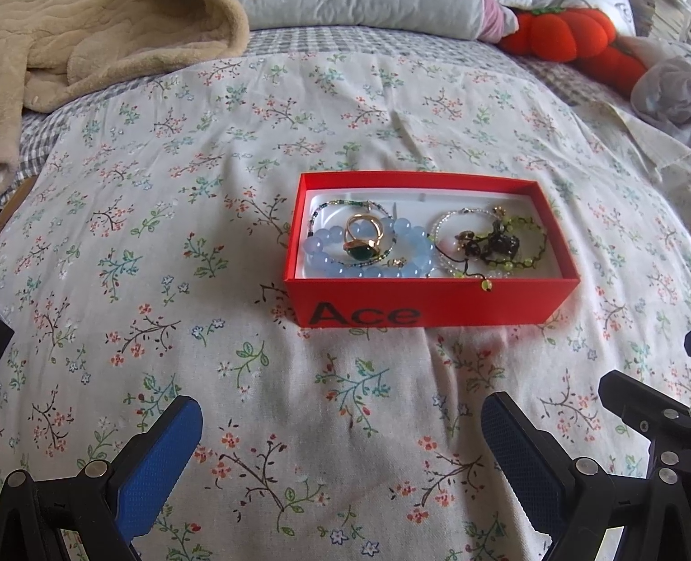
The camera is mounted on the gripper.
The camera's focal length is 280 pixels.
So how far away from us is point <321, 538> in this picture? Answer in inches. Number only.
5.5
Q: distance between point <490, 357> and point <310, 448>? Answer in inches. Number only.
5.0
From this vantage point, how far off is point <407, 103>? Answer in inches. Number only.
15.8
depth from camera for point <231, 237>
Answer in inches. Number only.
10.1
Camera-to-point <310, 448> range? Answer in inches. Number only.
6.9
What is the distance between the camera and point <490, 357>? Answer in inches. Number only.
7.8
